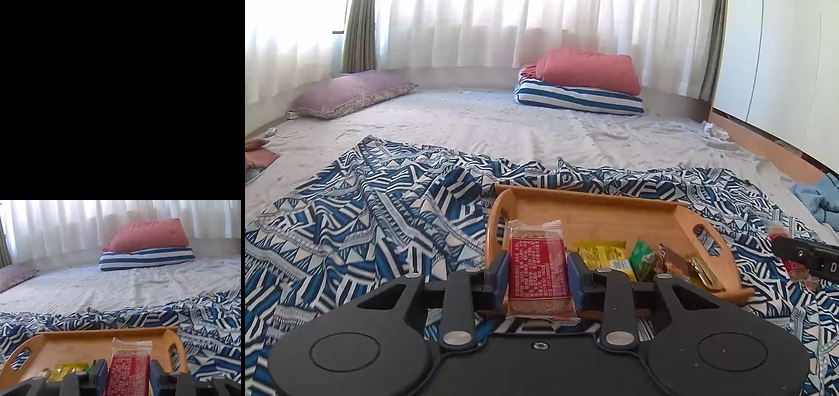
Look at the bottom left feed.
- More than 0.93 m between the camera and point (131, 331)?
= no
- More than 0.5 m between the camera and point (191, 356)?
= no
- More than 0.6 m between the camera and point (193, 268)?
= yes
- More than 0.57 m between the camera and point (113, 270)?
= yes
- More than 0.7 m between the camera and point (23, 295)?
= yes
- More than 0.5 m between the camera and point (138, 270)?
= yes
